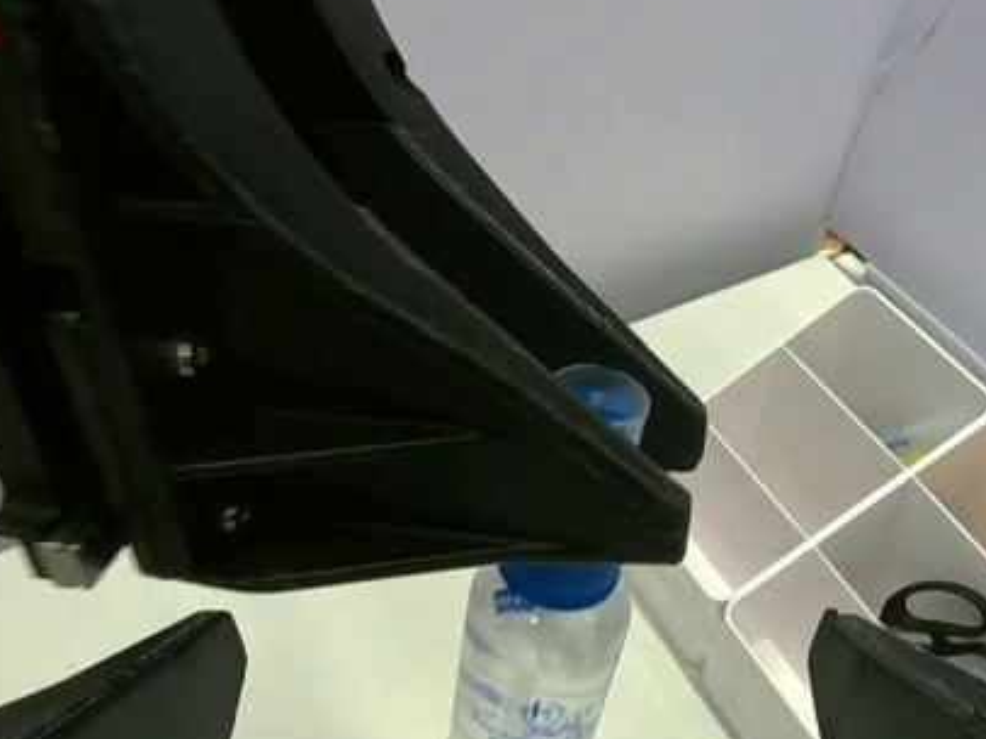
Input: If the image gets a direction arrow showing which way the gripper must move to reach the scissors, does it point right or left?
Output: right
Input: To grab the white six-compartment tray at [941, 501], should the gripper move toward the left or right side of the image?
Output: right
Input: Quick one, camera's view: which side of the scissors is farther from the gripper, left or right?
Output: right
